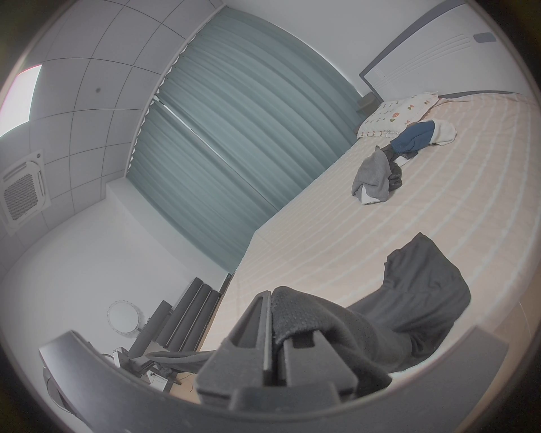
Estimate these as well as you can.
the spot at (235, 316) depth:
665 mm
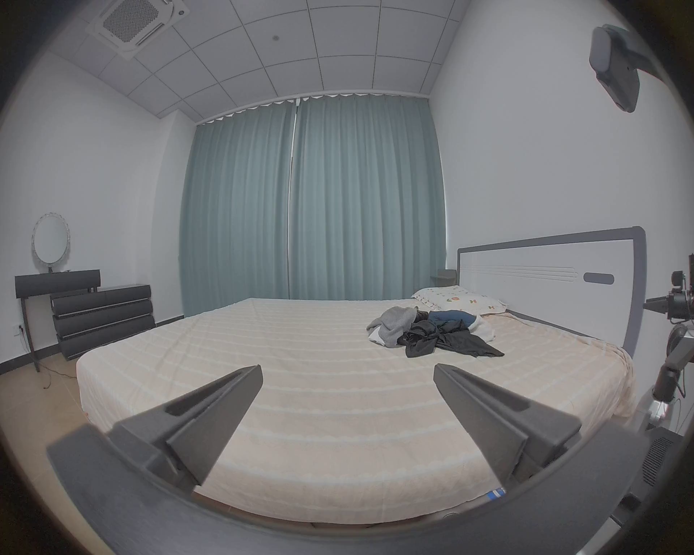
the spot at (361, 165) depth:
1842 mm
